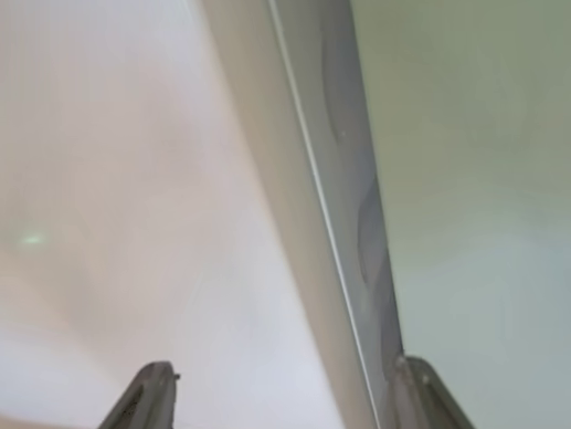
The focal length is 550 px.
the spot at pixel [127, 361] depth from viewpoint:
10.8 in
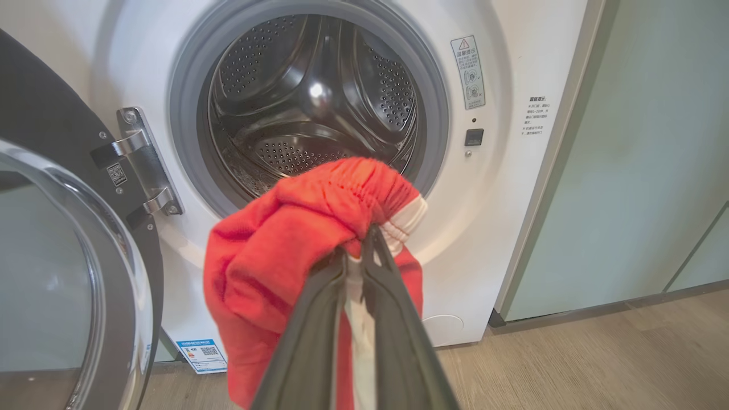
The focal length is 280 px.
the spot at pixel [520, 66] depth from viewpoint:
11.8 in
